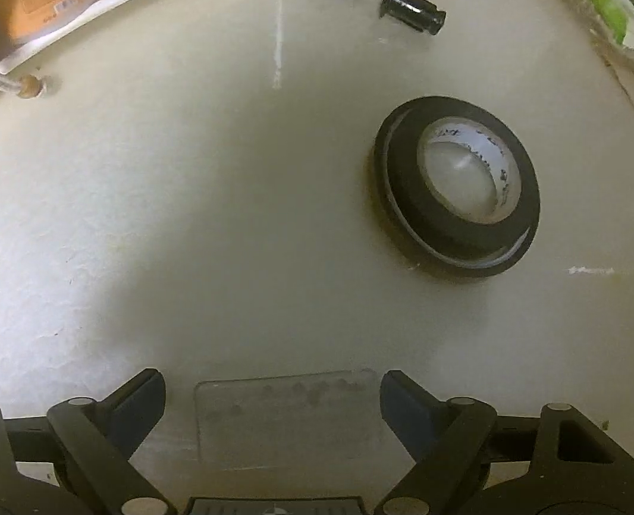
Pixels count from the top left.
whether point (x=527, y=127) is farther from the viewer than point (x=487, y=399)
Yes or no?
Yes
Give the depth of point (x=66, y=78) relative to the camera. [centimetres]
18.5 centimeters
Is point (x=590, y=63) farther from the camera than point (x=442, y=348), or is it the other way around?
Point (x=590, y=63)
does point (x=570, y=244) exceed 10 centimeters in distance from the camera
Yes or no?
Yes
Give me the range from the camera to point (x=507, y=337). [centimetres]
18.8 centimeters
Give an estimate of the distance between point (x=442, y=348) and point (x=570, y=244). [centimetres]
9.8 centimeters
